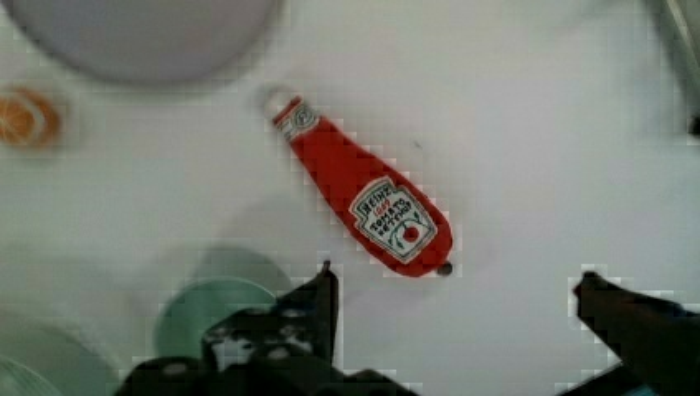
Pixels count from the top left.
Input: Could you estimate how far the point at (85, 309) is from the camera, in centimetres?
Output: Approximately 46.1 cm.
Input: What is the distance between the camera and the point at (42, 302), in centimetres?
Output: 46.0 cm, roughly.
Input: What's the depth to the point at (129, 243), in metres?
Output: It's 0.469 m away.
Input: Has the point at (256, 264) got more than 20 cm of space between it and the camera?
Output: Yes
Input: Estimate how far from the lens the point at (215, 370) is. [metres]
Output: Around 0.100 m.
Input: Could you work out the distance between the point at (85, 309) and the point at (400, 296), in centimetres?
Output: 28.5 cm
